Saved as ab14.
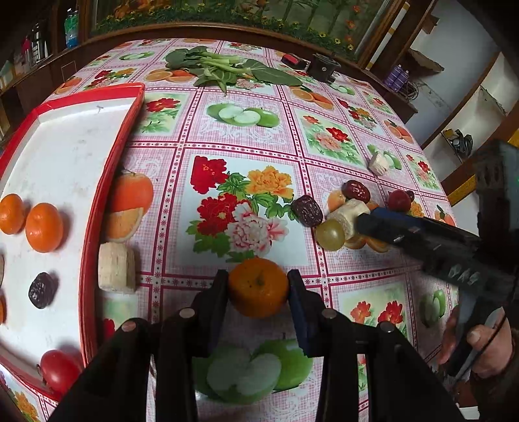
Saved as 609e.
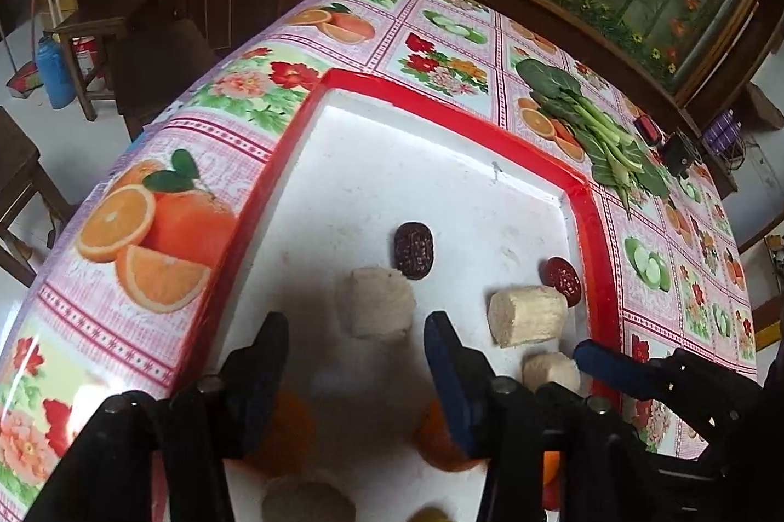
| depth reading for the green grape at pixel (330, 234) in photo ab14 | 0.143 meters. |
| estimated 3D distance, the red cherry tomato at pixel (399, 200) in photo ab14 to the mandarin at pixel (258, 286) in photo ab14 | 0.202 meters. |
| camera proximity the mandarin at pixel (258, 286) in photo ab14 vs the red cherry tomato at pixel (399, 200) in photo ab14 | The mandarin. |
